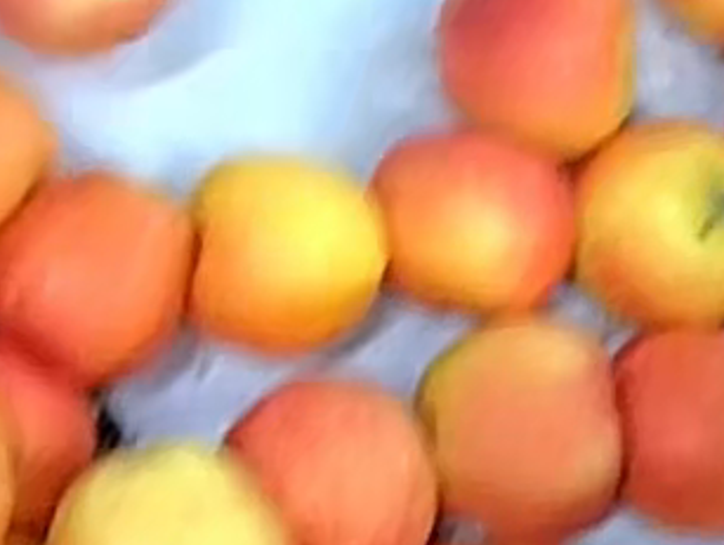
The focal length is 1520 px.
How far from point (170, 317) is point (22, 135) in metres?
0.071

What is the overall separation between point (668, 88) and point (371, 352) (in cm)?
15.0

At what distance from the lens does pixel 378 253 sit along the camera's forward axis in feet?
1.569

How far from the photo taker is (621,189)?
0.499 metres

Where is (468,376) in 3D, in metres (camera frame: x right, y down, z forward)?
(0.033, 0.033, 0.478)

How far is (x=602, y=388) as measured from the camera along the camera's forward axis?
473 millimetres

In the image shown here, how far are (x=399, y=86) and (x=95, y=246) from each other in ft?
0.480

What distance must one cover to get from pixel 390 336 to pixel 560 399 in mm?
79

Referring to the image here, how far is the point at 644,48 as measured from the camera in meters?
0.563

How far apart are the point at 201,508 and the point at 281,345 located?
84 millimetres

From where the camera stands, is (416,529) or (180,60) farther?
(180,60)

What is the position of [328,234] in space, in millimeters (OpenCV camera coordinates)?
(-10, -12, 469)

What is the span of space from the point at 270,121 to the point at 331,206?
0.071 metres

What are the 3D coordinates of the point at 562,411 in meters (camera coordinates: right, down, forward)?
(0.062, 0.043, 0.470)

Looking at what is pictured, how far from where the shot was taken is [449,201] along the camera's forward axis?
472mm

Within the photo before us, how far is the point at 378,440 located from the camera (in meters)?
0.457

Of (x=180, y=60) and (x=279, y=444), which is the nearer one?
(x=279, y=444)

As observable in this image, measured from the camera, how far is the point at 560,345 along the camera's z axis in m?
0.477

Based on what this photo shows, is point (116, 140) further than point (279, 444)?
Yes

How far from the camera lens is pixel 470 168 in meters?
0.473

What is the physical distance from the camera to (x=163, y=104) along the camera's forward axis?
519 mm
